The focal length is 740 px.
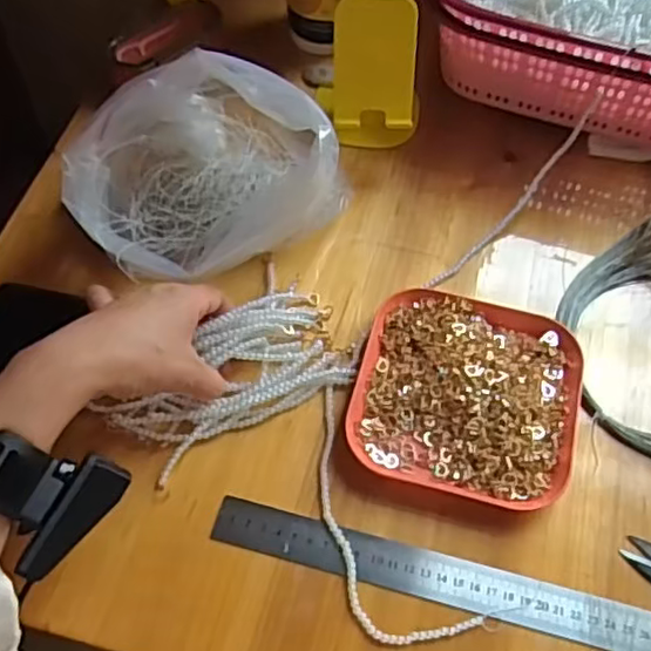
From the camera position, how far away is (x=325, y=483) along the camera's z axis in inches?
18.00

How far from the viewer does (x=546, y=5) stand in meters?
0.60

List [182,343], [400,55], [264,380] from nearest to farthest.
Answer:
1. [182,343]
2. [264,380]
3. [400,55]

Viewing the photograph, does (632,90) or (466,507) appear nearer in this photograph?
(466,507)

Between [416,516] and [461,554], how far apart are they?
0.114 ft

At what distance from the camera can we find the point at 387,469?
459mm

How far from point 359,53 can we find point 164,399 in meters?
0.28

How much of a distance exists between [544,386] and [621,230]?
174mm

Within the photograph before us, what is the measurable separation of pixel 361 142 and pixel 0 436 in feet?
1.22

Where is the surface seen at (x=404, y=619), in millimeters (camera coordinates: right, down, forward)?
(46, 171, 414)

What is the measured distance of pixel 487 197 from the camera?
58.8 cm

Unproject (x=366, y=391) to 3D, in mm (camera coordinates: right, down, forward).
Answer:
(27, 44, 482)

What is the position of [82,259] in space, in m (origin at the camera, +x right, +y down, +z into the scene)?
(-0.177, -0.046, 0.544)

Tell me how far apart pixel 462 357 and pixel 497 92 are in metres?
0.25

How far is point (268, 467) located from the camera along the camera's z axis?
464mm

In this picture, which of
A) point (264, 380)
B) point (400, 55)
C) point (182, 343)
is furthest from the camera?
point (400, 55)

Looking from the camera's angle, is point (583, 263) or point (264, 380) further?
point (583, 263)

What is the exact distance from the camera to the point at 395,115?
569mm

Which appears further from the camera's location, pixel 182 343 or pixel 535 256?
pixel 535 256

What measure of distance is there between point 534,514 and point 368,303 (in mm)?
186

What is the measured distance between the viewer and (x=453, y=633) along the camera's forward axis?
0.41m

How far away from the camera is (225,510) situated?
1.473ft

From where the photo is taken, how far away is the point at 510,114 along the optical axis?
2.098ft
